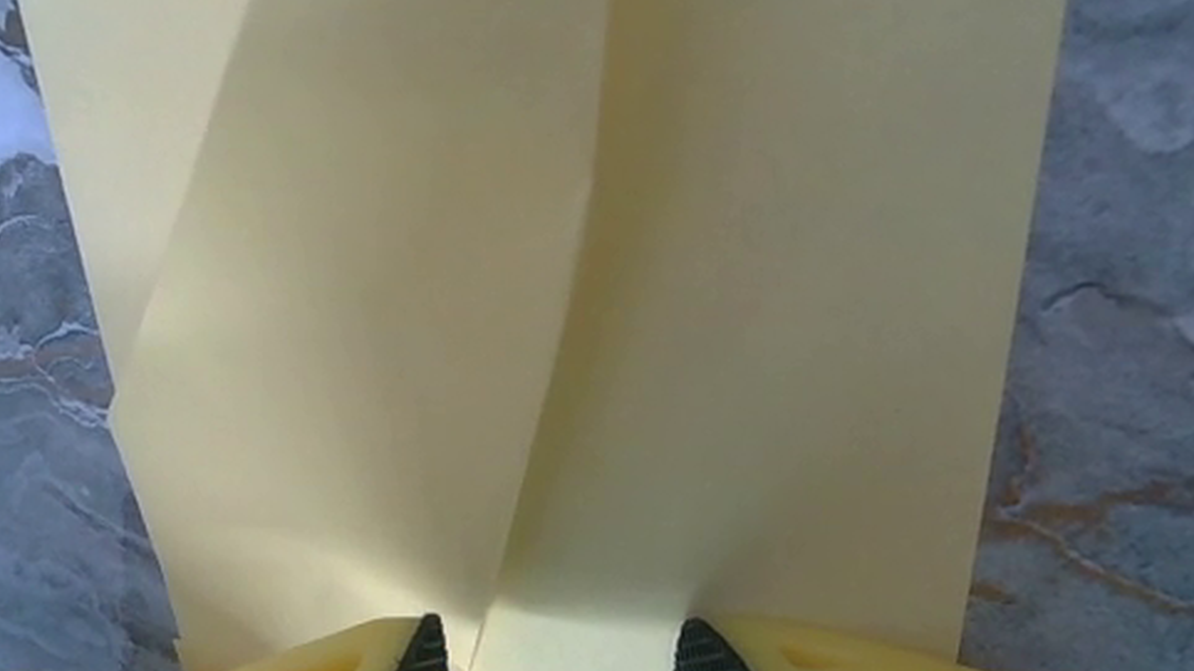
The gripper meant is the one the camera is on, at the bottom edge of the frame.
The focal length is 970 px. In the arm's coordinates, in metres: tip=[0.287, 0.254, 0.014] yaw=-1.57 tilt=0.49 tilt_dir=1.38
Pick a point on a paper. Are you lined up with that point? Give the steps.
Paper: at (813, 189)
Where the gripper would land: (597, 629)
Error right in the picture: about 0.018 m
Error up in the picture: about 0.048 m
Picture right, in the arm's axes = (cos(yaw), sin(yaw)) = (cos(-1.57), sin(-1.57)) = (0.001, -1.000)
Picture up, in the arm's axes = (-sin(yaw), cos(yaw)) = (1.000, 0.001)
Move = error right * picture right + error up * picture up = 0.018 * (0.001, -1.000) + 0.048 * (1.000, 0.001) = (0.048, -0.018) m
New position = tip + move = (0.287, 0.254) + (0.048, -0.018) = (0.335, 0.236) m
Distance to move = sqrt(0.048^2 + (-0.018)^2) = 0.051 m
Lined up (within 0.02 m)? 0.051 >= 0.02, so no
